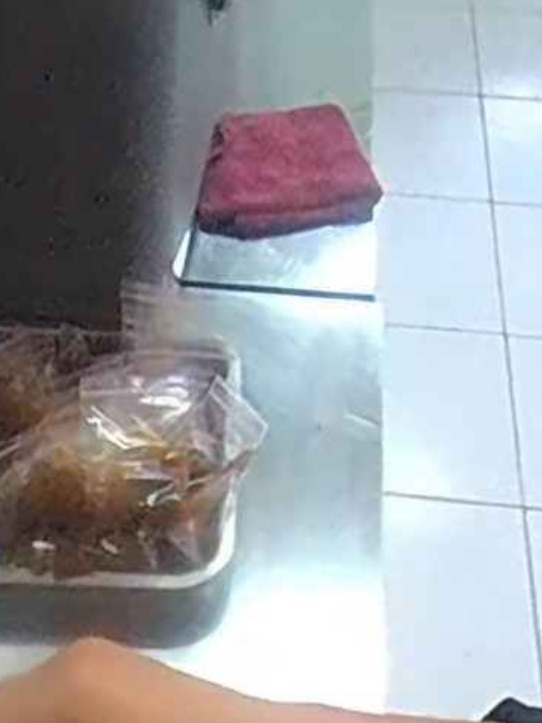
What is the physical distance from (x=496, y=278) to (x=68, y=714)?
221.6 centimetres

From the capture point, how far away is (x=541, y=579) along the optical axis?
172.0cm

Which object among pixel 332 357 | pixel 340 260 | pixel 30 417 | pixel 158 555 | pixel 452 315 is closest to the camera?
pixel 158 555

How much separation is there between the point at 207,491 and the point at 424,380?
1.450 metres

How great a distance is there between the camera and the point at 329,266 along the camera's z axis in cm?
87.3

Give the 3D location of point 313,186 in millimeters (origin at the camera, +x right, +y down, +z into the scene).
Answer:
(35, -151, 874)

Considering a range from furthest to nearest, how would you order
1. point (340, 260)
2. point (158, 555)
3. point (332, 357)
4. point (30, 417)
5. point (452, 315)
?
point (452, 315)
point (340, 260)
point (332, 357)
point (30, 417)
point (158, 555)

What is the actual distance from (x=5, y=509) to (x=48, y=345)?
138 mm

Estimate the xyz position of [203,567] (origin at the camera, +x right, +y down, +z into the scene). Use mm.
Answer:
(-41, 126, 600)

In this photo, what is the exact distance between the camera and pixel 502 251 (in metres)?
2.350

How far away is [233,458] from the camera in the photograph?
0.645 m

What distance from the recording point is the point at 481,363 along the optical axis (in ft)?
6.581

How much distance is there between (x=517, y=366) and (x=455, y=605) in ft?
1.733

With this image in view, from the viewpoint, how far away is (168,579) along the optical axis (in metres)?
0.599

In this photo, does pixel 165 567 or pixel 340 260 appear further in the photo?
pixel 340 260

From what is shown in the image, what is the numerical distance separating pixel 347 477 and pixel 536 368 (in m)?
1.356

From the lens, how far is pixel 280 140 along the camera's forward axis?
911mm

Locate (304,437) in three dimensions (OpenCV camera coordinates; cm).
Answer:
(2.3, 5.5, 72.2)

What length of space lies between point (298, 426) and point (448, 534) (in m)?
1.054

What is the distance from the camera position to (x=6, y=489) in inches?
23.91

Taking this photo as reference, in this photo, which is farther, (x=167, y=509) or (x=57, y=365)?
(x=57, y=365)

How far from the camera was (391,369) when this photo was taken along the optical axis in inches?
79.04

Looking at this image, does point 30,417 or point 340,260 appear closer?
point 30,417
